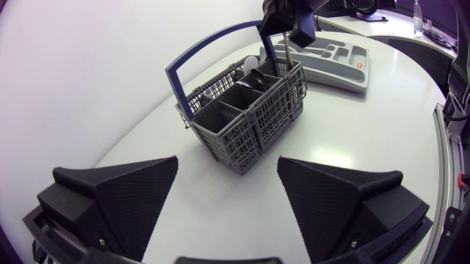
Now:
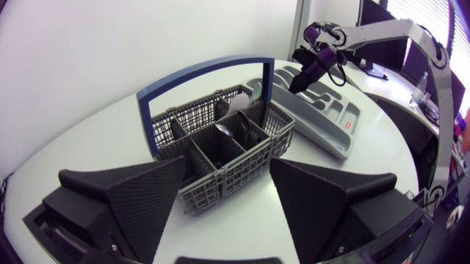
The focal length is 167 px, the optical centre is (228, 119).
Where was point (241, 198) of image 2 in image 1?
[280, 147]
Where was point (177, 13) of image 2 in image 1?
[176, 24]
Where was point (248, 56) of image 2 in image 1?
[241, 23]
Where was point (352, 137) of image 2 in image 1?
[365, 72]
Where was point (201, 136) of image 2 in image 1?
[226, 96]
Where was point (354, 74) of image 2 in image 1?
[354, 25]
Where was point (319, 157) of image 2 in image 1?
[340, 96]
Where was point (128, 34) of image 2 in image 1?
[140, 53]
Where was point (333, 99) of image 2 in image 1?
[337, 47]
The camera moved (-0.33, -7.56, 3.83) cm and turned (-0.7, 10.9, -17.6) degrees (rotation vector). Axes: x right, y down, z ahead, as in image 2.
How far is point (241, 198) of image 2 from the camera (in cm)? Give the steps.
In image 1: (280, 147)
Lens distortion: too large to triangulate
Depth ~ 28.1 cm
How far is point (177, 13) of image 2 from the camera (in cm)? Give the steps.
In image 1: (176, 24)
Lens distortion: too large to triangulate
Depth ~ 50.5 cm
